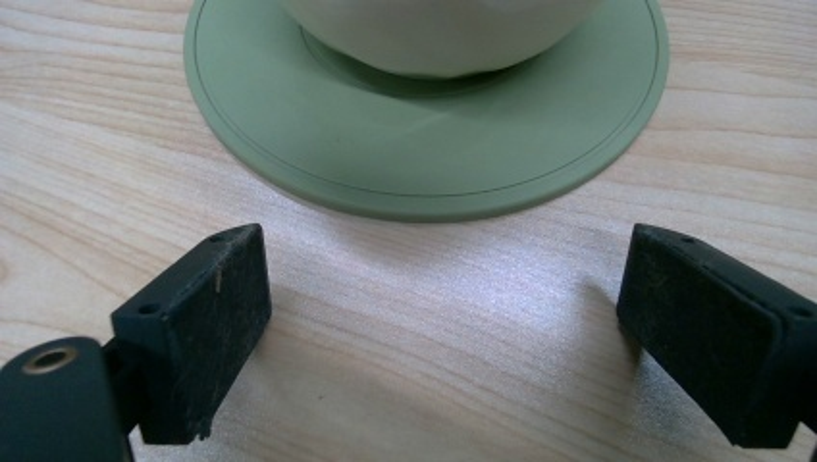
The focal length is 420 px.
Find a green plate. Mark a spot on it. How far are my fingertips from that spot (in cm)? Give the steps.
Where the fingertips would meet: at (440, 255), depth ≈ 11.2 cm
Green plate: at (384, 145), depth ≈ 11.6 cm
Forward = object depth - fingertip depth = 11.6 - 11.2 = 0.4 cm
Right of the fingertips ≈ -1.5 cm
Down from the fingertips ≈ -3.0 cm
Straight-line distance = sqrt(forward^2 + right^2 + down^2) = sqrt(0.4^2 + (-1.5)^2 + (-3.0)^2) = 3.4 cm
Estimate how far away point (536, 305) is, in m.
0.100
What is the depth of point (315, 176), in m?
0.112
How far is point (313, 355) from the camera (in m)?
0.095
